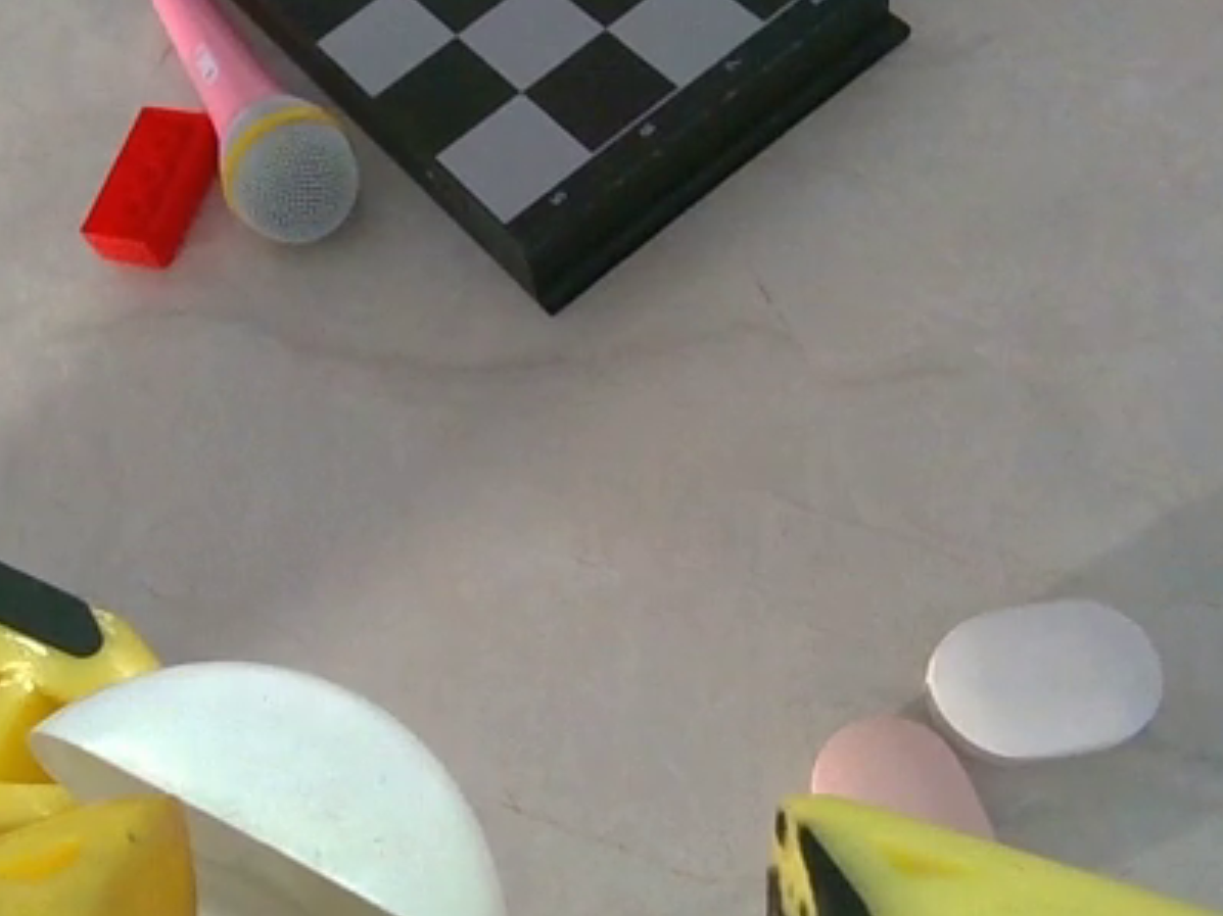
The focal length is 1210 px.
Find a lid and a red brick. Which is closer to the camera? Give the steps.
Lid: pixel (304, 816), depth ≈ 9.5 cm
Red brick: pixel (142, 188), depth ≈ 47.5 cm
Comparison: 9.5 < 47.5
Closer: lid
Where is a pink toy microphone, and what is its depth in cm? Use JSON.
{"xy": [243, 127], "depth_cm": 44.2}
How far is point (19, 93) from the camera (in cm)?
54.9
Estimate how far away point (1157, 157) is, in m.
0.414
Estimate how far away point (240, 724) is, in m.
0.100
